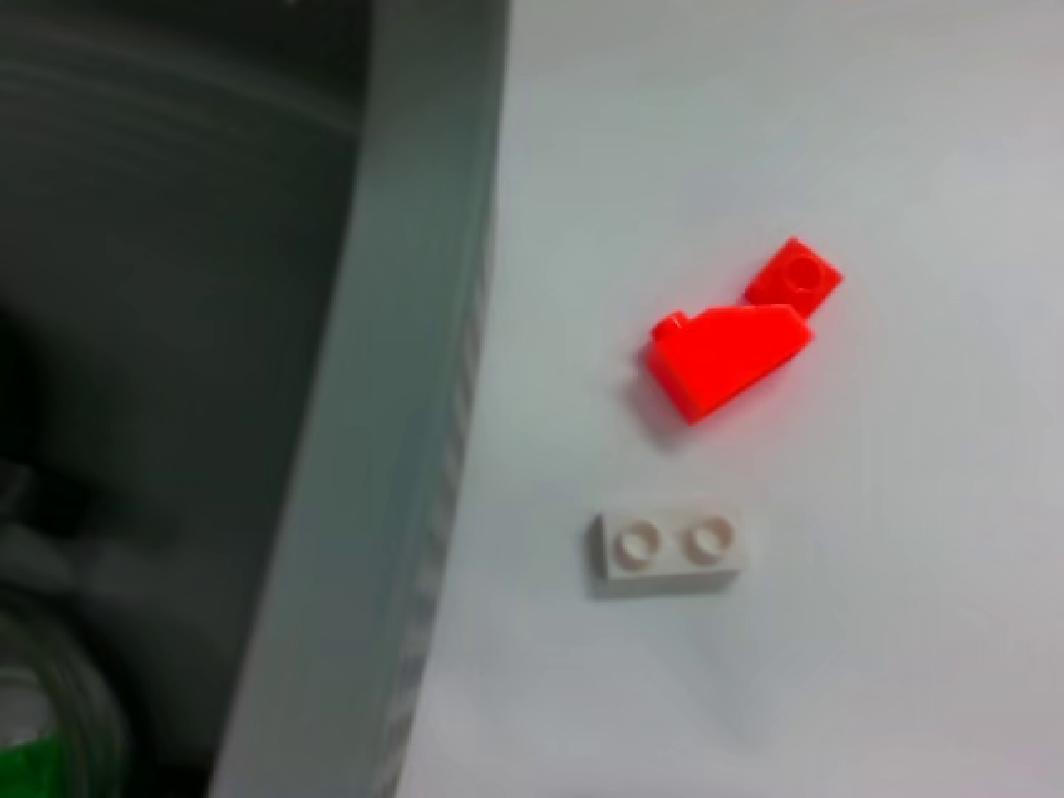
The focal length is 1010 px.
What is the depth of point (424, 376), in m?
0.079
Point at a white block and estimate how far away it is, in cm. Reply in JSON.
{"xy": [670, 541], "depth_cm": 22.2}
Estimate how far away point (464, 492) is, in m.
0.236
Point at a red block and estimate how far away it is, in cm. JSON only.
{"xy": [795, 278], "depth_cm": 23.7}
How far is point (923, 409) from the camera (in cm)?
24.0
